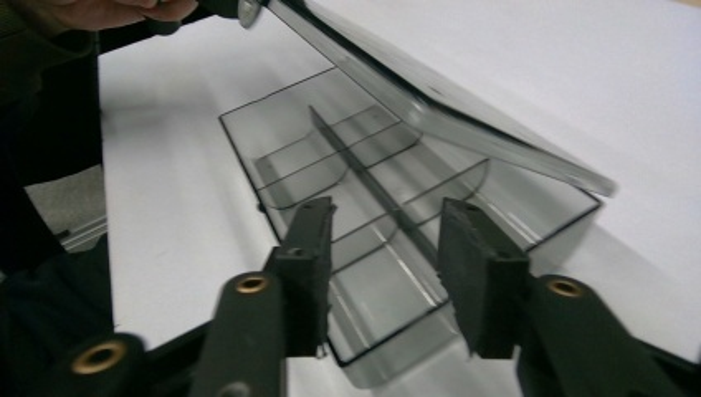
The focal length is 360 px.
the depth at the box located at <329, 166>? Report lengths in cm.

22.7 centimeters

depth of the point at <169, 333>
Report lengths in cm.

18.8 centimeters

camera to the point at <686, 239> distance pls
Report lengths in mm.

175 millimeters

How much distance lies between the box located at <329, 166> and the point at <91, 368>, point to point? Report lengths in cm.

18.4 centimeters

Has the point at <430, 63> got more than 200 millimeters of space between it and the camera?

Yes

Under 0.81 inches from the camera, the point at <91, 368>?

No

